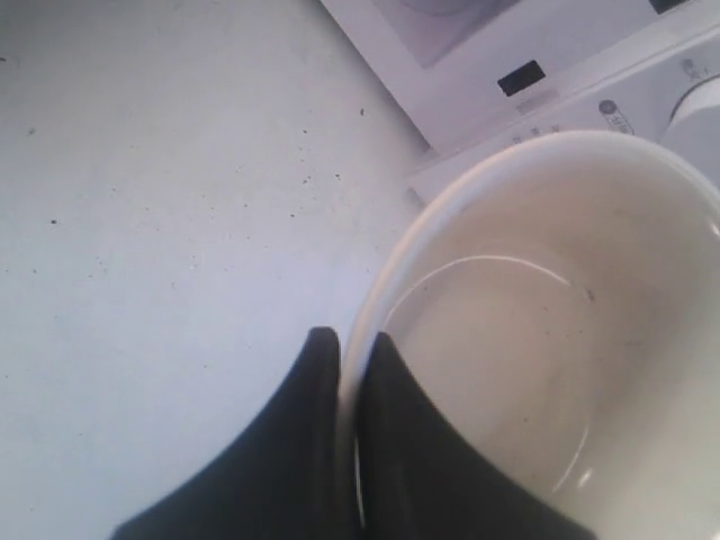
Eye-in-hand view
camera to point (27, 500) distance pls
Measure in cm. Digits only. 23.4
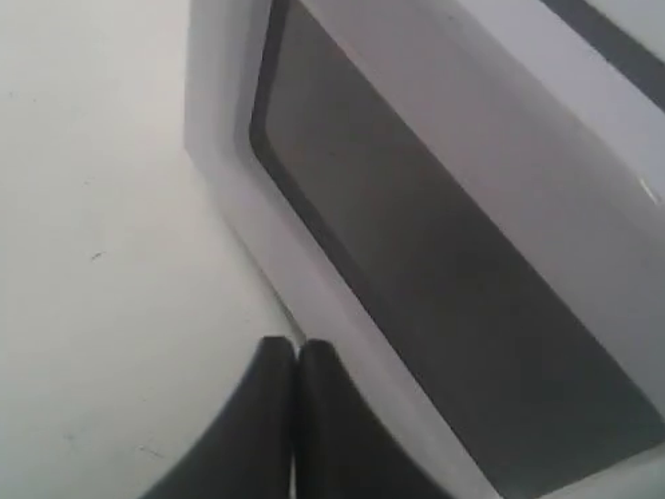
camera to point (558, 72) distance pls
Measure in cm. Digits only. 18.8
